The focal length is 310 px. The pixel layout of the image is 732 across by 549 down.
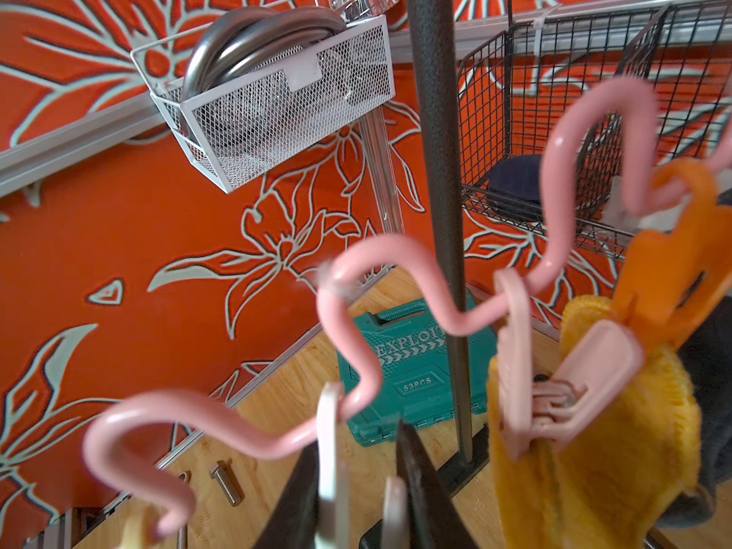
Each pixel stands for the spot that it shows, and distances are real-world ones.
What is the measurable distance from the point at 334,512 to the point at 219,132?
30.9 cm

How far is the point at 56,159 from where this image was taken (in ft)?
1.039

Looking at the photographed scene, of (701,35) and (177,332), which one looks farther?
(177,332)

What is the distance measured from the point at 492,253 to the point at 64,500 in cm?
78.4

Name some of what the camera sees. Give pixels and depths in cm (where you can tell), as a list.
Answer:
- pale plastic clothes-peg [330,452]: 7.8 cm
- pink peg [594,367]
- mustard yellow fabric insoles [598,452]
- orange peg [688,267]

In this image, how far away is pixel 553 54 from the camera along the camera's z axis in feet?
0.932

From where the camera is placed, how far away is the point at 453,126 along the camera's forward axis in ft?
0.410

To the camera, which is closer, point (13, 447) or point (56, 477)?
point (13, 447)

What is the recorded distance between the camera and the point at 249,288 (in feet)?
1.800

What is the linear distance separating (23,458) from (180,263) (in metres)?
0.322

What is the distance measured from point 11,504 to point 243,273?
43.5 cm

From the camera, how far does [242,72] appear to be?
272 millimetres

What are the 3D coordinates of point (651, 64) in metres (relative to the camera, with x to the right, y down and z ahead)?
(0.235, -0.161, 0.252)

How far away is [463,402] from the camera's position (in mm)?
291

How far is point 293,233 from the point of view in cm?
56.1

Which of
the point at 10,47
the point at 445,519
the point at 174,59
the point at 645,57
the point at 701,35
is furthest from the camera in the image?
the point at 174,59

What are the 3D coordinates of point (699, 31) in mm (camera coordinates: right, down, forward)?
(238, -162, 218)

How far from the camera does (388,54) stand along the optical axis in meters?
0.369
